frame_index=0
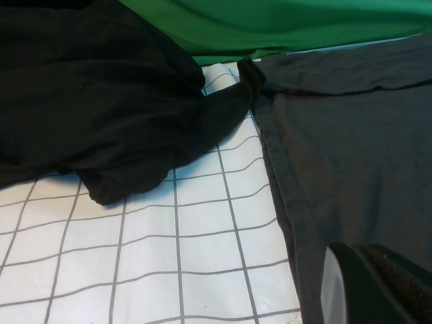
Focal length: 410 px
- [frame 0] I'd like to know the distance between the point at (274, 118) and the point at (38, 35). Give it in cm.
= 26.5
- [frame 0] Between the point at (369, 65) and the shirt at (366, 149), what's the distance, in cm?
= 18.6
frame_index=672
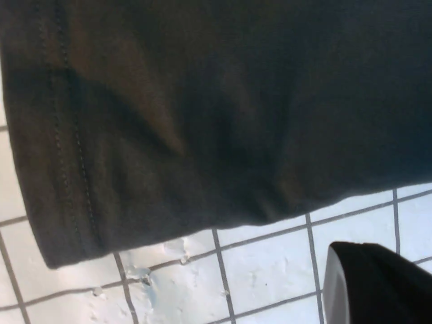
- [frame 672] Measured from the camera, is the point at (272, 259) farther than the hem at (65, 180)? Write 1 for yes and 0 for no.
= 1
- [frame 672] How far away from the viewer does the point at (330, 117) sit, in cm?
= 18.0
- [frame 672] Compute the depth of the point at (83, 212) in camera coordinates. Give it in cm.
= 16.5
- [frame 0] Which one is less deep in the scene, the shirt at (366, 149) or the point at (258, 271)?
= point at (258, 271)
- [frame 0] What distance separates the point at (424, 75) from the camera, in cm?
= 48.6
